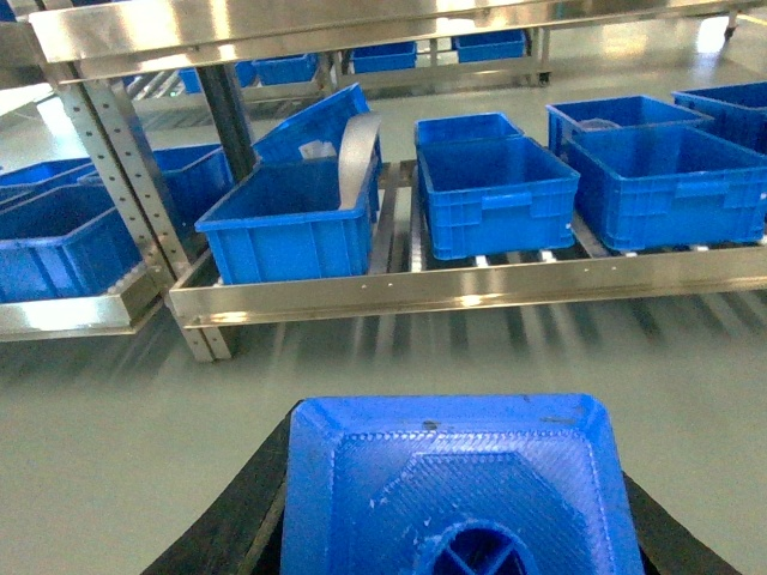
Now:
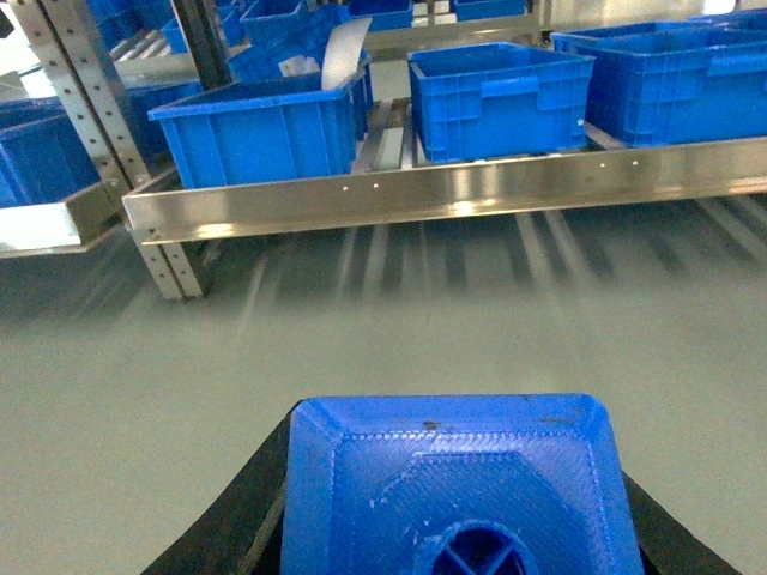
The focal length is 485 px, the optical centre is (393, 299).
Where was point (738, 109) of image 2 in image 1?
[703, 221]
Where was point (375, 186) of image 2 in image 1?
[390, 284]
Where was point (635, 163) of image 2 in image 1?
[614, 268]
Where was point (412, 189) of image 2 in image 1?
[423, 287]
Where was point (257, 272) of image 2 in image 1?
[278, 335]
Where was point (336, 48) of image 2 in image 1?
[350, 141]
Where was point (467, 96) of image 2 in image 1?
[470, 207]
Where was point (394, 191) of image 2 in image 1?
[406, 288]
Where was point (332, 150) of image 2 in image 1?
[353, 254]
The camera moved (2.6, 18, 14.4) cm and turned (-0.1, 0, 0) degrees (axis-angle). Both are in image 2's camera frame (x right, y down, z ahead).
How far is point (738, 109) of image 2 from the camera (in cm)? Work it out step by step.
In image 1: (703, 221)
Lens distortion: small
Corrected for the turn = (703, 221) rotated by (0.1, 0, 0) degrees = (703, 220)
Shift in y = 220 − 109 = 111 px
Pixels from centre = 220 − 299 = -79 px
Depth = (focal length × move down − pixels from centre × move ahead) ÷ shift = (485 × 18 − (-79) × 14.4) ÷ 111 = (8730 − (-1137.6)) ÷ 111 = 9867.6 ÷ 111 = 88.9 cm
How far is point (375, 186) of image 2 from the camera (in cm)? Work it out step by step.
In image 1: (390, 284)
Lens distortion: small
Corrected for the turn = (390, 284) rotated by (0.1, 0, 0) degrees = (390, 283)
Shift in y = 283 − 186 = 97 px
Pixels from centre = 283 − 299 = -16 px
Depth = (focal length × move down − pixels from centre × move ahead) ÷ shift = (485 × 18 − (-16) × 14.4) ÷ 97 = (8730 − (-230.4)) ÷ 97 = 8960.4 ÷ 97 = 92.4 cm
